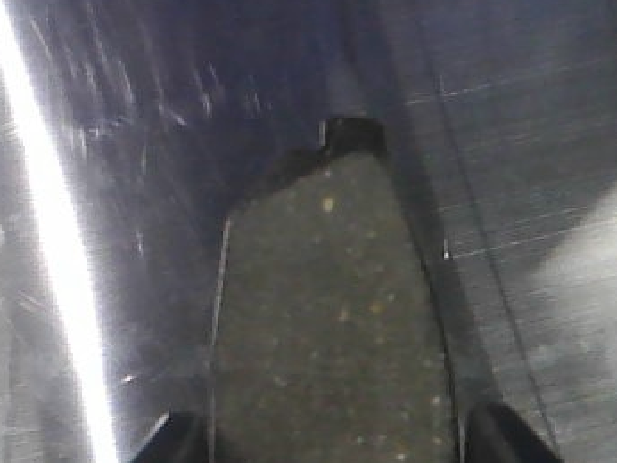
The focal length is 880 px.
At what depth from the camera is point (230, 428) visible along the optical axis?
0.380ft

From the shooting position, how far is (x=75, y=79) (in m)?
0.237

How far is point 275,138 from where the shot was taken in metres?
0.233

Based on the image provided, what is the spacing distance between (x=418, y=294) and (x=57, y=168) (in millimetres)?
139

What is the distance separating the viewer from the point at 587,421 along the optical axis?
21.7 cm

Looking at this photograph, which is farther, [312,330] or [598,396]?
[598,396]

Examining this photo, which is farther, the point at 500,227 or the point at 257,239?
the point at 500,227

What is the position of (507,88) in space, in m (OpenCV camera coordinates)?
(0.054, -0.039, 0.237)

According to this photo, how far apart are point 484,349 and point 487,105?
6.6 cm

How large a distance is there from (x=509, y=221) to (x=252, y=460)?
5.25 inches

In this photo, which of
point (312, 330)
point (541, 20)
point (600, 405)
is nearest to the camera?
point (312, 330)

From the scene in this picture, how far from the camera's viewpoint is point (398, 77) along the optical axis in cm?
23.7

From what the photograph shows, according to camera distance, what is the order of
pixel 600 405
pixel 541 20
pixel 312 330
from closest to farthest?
pixel 312 330 < pixel 600 405 < pixel 541 20

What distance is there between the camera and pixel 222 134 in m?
0.233

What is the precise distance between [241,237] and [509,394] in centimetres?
11.6

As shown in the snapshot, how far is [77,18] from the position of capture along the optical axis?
24.1 centimetres

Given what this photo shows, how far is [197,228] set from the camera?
230 millimetres

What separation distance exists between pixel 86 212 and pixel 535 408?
125 millimetres

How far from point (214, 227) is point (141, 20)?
0.060 metres

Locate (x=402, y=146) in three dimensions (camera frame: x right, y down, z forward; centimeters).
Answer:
(2.5, -2.3, 23.4)

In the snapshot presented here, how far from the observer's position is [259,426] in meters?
0.116

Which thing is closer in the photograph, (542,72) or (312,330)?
(312,330)

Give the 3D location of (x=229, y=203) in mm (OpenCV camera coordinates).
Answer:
(-21, -7, 230)
